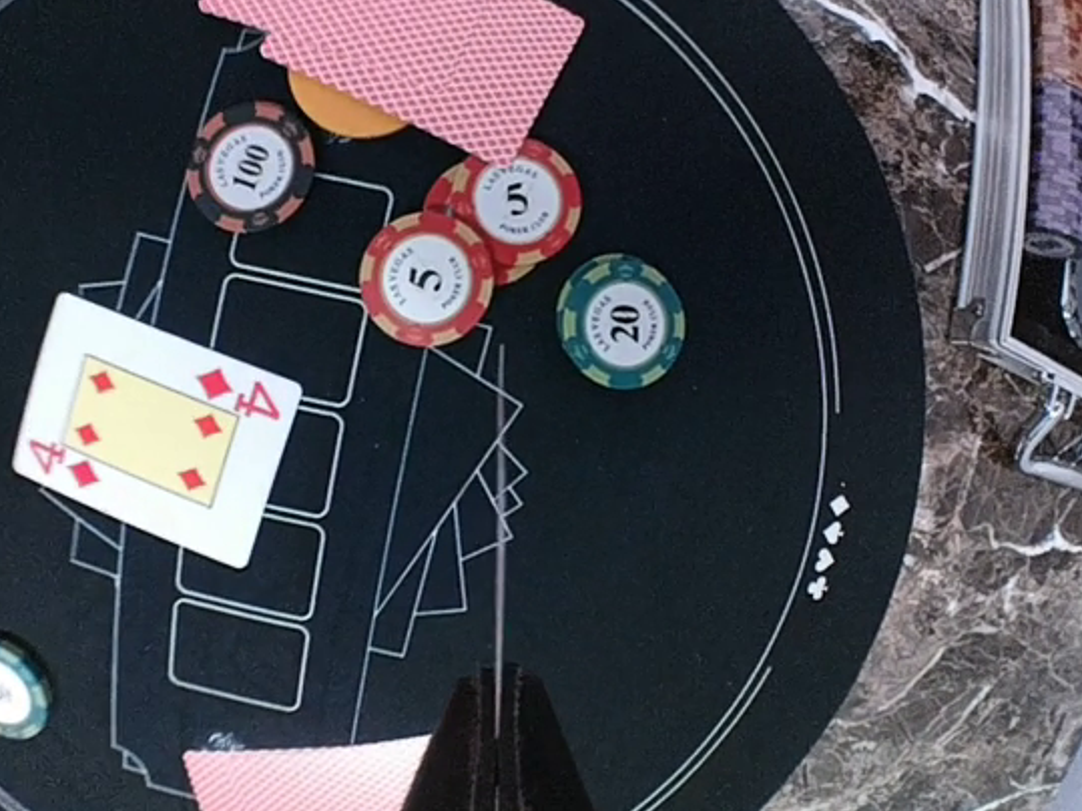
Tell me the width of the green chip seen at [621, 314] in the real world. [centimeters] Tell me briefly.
About 4.2 cm across.
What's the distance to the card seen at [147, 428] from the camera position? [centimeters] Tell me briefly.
About 19.7 cm from the camera.
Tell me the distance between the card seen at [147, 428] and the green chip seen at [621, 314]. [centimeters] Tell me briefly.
About 15.3 cm apart.
